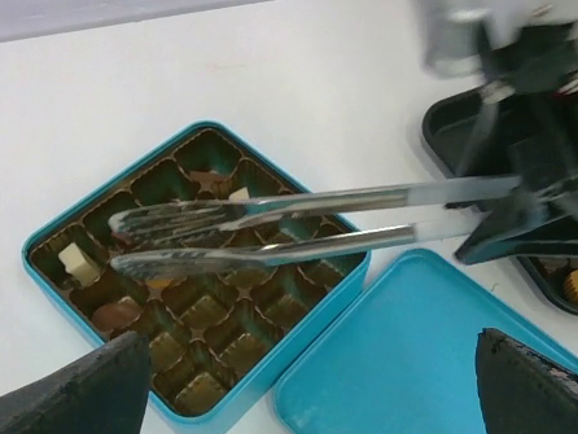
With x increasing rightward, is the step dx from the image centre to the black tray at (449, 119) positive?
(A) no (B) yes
(B) yes

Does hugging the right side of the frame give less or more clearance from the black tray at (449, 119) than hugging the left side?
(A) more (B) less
(B) less

